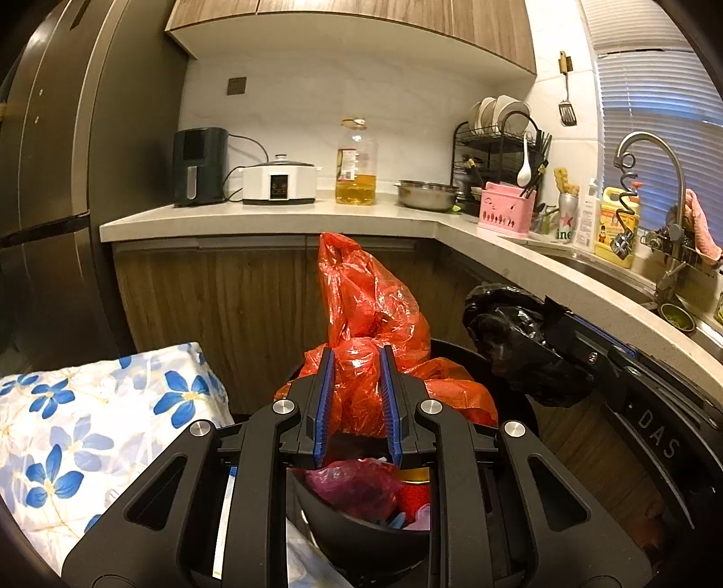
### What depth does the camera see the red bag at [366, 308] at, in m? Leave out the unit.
0.142

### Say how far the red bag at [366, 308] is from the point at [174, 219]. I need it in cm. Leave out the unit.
66.8

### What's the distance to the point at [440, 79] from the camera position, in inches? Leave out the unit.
40.2

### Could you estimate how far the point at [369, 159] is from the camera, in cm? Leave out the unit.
95.0

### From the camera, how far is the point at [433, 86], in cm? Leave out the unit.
103.4

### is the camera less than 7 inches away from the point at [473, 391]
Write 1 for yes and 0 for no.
1

